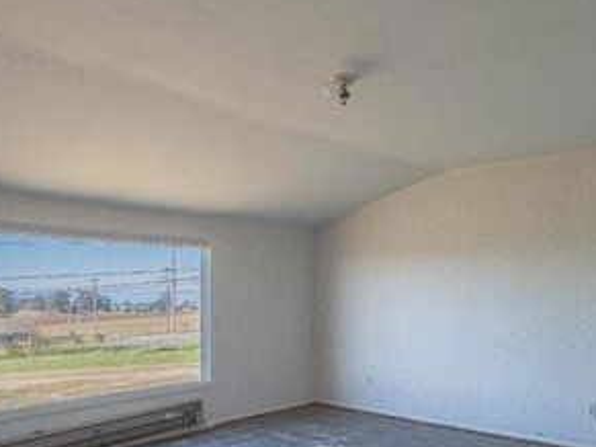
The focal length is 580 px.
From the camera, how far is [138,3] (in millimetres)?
2512

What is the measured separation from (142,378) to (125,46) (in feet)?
11.5

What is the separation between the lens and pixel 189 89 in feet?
11.5

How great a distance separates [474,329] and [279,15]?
372 cm

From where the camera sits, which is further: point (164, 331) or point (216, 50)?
point (164, 331)

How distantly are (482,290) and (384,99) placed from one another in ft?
7.99

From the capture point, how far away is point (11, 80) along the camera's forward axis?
3205mm

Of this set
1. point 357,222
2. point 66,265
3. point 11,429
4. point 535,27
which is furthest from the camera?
point 357,222

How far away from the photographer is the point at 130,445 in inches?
194

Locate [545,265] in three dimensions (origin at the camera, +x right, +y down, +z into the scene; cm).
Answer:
(215, 37, 484)

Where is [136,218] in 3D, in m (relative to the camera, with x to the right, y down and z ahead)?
(-1.44, -0.02, 5.41)

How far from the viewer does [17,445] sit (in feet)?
14.2

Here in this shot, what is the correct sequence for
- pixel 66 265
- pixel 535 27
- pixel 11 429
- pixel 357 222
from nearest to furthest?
pixel 535 27 → pixel 11 429 → pixel 66 265 → pixel 357 222

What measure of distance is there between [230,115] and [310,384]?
152 inches

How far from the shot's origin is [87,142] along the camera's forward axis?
396 cm

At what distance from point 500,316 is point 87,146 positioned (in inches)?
144

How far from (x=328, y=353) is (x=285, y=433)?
1511 millimetres

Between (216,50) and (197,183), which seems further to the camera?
(197,183)

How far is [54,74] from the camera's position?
3.22 meters

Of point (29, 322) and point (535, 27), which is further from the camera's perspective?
point (29, 322)

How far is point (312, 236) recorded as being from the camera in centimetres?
691

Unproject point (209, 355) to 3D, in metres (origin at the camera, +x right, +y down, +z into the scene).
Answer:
(-0.87, 1.35, 5.81)

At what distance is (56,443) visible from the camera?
450cm
